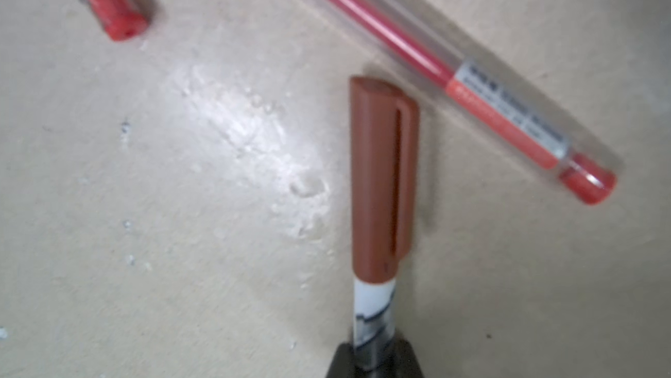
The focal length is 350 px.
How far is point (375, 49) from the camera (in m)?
0.07
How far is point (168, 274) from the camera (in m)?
0.10
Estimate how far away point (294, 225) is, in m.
0.09
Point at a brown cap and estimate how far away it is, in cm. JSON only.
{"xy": [384, 110], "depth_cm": 6.8}
